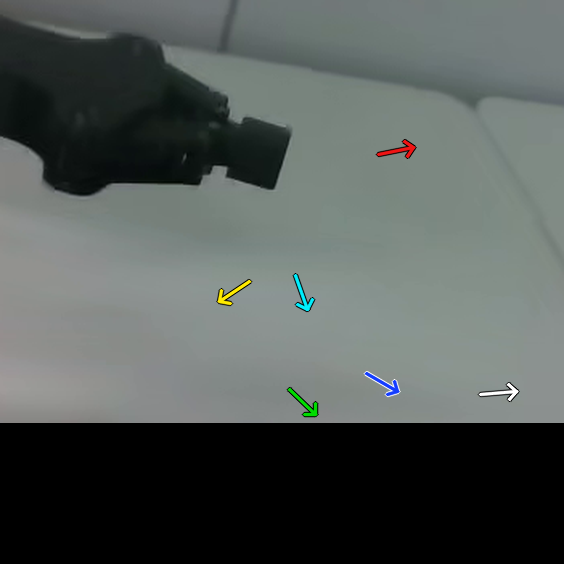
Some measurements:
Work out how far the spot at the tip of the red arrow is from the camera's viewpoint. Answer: 63.9 centimeters
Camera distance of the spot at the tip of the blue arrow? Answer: 45.7 centimeters
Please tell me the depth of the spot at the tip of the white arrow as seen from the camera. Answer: 47.7 centimeters
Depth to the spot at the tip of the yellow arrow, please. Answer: 47.7 centimeters
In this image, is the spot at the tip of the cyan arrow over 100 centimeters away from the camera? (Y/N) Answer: N
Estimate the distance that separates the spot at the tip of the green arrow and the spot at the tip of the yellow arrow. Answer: 7.7 centimeters
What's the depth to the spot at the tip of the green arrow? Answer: 43.4 centimeters
